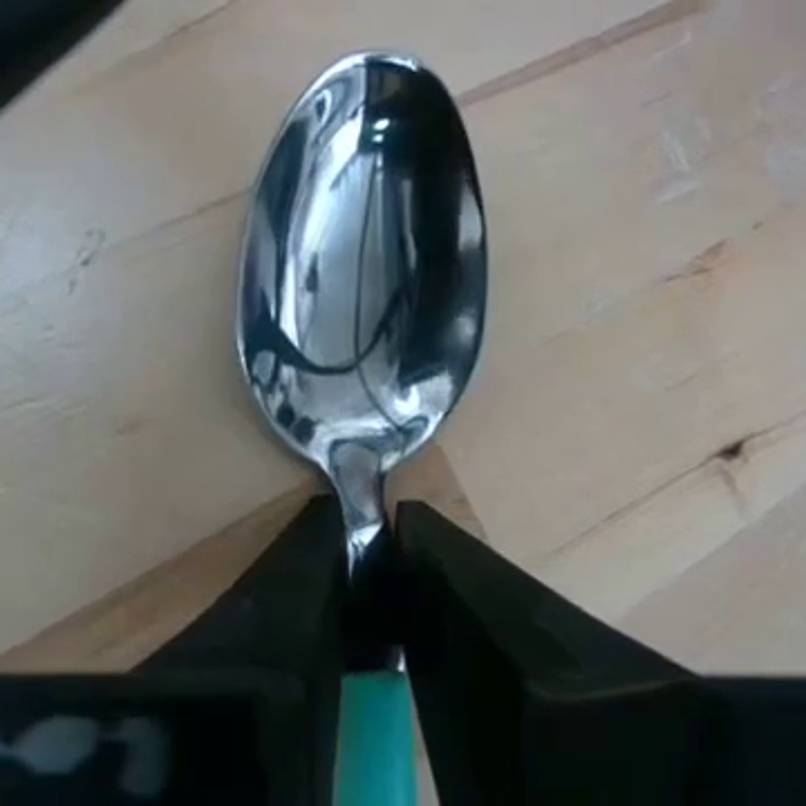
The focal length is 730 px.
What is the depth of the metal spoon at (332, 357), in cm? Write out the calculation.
Physical span ≈ 3.2 cm
Opposite edges: (239, 350), (473, 368)
Span in pixels = √((473 - 239)² + (368 - 350)²) = 235 px
Distance from the camera = focal length × physical span / span in pixels = 730 × 3.2 / 235 = 9.9 cm
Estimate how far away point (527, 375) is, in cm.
10.5
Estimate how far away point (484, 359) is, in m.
0.103
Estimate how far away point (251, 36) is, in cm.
9.9
